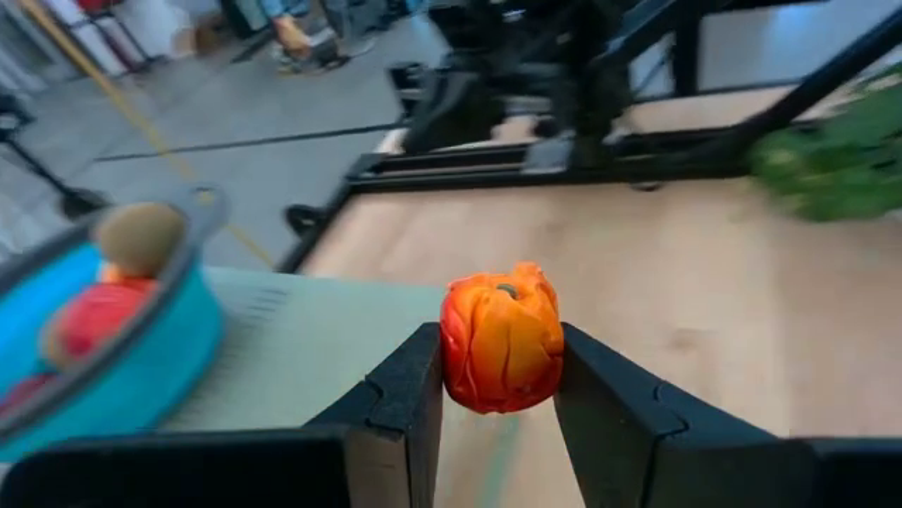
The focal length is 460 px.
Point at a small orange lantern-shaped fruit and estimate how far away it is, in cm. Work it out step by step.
Pixel: (502, 333)
Endpoints: (496, 273), (508, 411)
Apparent span = sqrt((508 - 496)^2 + (411 - 273)^2) = 139 px
Real span: about 2.9 cm
Depth = focal length * real span / apparent span = 460 * 2.9 / 139 = 9.6 cm
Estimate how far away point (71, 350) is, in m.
0.243
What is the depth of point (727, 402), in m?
0.338
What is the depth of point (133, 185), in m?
3.774
